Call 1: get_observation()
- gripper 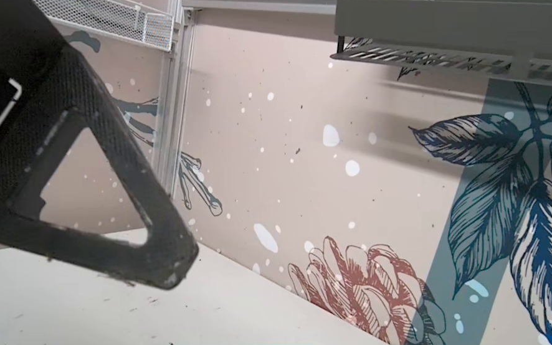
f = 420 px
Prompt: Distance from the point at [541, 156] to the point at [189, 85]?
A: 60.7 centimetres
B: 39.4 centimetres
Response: A

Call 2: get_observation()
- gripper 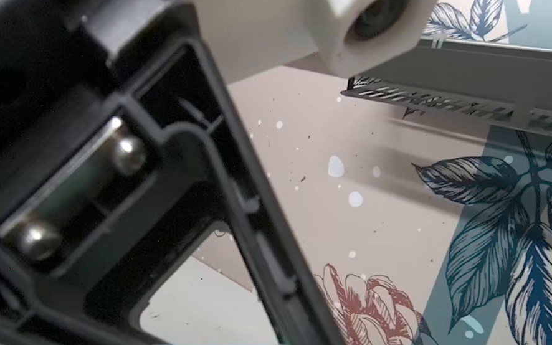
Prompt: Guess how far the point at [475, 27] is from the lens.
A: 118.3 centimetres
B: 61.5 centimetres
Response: B

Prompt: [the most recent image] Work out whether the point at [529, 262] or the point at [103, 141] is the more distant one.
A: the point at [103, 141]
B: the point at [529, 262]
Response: B

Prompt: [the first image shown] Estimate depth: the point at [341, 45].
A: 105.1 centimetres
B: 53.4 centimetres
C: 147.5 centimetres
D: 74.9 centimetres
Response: B

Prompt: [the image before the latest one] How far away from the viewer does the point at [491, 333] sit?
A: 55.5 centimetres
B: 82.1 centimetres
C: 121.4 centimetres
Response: A

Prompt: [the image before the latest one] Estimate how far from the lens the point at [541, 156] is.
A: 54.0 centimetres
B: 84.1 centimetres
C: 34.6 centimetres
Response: A

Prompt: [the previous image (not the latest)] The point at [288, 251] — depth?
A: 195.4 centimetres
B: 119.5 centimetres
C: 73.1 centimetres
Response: C

